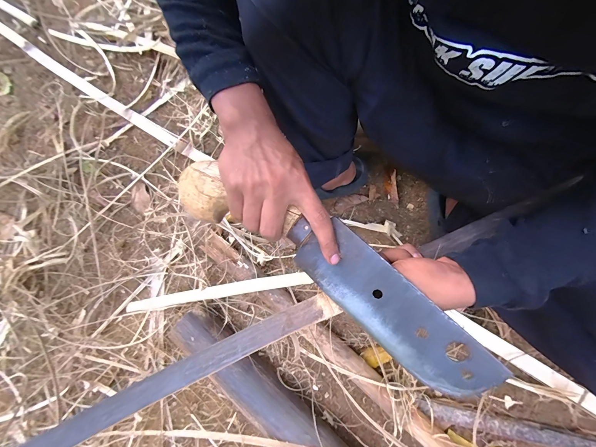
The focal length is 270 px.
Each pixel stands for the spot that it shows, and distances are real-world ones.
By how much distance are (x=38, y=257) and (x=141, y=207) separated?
0.229 m

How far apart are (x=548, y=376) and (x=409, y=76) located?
0.650 m

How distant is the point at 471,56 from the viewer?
17.8cm

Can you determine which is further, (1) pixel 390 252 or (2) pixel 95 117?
(2) pixel 95 117

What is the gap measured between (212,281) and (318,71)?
504mm

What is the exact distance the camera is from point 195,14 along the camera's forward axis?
26.3 centimetres

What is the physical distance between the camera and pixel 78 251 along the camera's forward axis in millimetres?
628

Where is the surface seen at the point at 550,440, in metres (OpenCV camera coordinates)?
(0.496, 0.426, 0.527)

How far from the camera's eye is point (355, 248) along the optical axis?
26.6cm

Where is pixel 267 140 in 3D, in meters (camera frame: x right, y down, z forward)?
(-0.031, -0.085, 0.275)

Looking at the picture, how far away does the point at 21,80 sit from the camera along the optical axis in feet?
2.522

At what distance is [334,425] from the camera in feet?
1.789

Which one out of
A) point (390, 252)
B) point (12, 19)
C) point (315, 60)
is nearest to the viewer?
point (315, 60)

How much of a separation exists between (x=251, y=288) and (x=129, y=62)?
699 mm

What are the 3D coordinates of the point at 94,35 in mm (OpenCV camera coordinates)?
(-554, -510, 730)

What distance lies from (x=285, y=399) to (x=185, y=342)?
8.24 inches

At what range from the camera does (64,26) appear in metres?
0.777

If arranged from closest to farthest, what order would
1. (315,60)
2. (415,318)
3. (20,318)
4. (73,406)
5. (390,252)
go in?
1. (315,60)
2. (415,318)
3. (390,252)
4. (73,406)
5. (20,318)

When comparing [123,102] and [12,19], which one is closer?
[123,102]

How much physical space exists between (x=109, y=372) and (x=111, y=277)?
201 mm

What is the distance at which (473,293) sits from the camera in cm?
24.4

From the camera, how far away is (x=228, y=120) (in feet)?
0.892

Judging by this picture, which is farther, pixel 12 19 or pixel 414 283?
pixel 12 19
